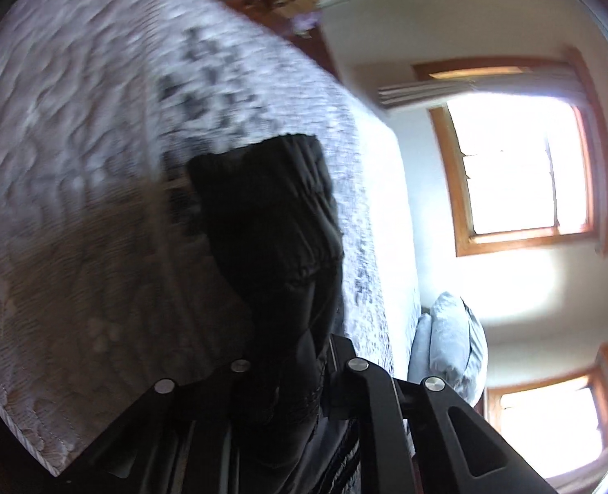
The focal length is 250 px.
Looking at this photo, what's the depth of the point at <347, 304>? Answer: 41.3 centimetres
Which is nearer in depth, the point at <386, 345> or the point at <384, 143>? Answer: the point at <386, 345>
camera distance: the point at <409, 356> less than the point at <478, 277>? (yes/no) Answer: yes
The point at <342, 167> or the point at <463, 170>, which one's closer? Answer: the point at <342, 167>
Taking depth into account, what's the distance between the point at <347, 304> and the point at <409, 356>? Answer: 100.2 centimetres
